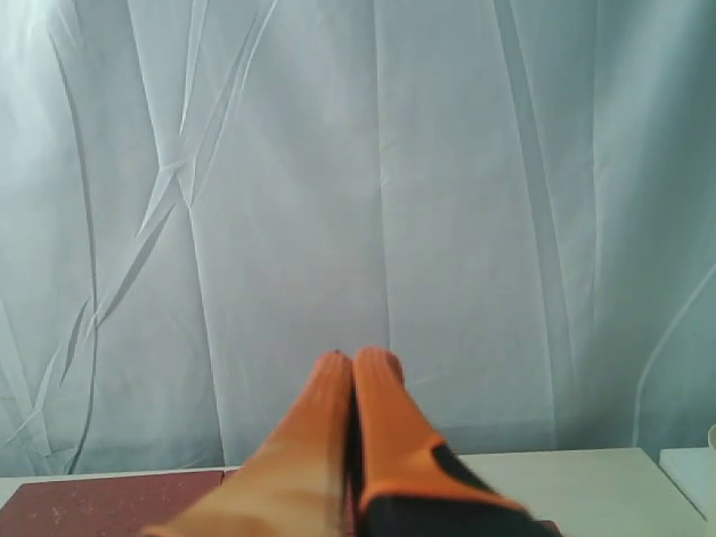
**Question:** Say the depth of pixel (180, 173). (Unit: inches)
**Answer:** about 27.8 in

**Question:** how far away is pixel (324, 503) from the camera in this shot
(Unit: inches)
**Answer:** about 2.6 in

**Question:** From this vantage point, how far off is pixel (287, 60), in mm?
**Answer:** about 661 mm

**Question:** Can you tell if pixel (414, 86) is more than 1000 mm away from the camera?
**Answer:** no

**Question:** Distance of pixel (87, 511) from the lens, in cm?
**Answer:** about 62.2 cm

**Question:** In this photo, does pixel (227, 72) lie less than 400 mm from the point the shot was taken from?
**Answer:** no

